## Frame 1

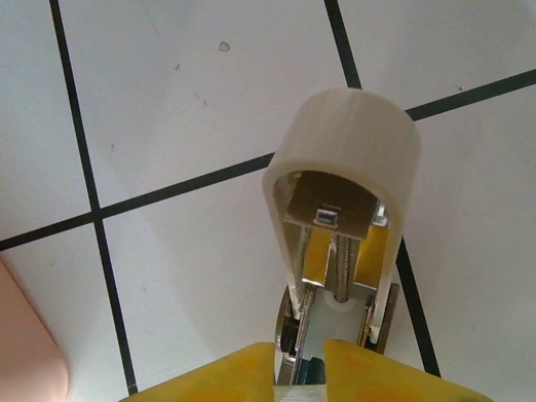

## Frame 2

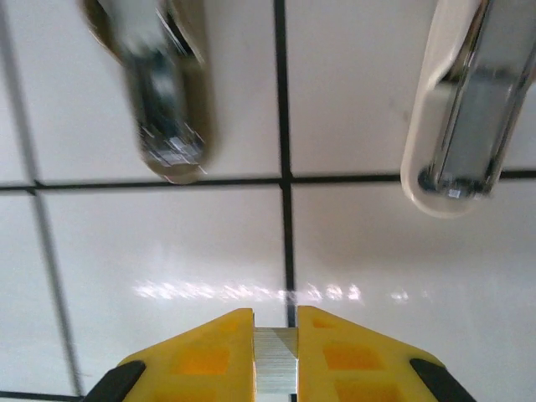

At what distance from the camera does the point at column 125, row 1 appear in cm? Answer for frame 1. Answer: 15.2 centimetres
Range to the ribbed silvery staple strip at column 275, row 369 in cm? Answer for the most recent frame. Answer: 9.8 centimetres
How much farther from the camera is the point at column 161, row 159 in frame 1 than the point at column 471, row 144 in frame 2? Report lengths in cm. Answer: 5.3 centimetres
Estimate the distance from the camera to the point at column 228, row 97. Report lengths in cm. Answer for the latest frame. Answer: 11.2 centimetres
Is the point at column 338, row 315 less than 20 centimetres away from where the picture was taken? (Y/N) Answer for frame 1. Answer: Y
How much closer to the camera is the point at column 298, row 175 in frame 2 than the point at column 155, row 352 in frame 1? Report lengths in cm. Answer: 2.4 centimetres
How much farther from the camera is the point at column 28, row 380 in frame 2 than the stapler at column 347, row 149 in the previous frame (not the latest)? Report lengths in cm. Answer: 10.1 centimetres
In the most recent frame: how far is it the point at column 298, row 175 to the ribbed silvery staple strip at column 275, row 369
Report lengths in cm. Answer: 6.2 centimetres
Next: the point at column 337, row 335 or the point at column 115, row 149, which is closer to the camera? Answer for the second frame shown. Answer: the point at column 337, row 335
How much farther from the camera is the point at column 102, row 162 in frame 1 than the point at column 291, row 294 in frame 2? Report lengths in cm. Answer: 2.5 centimetres
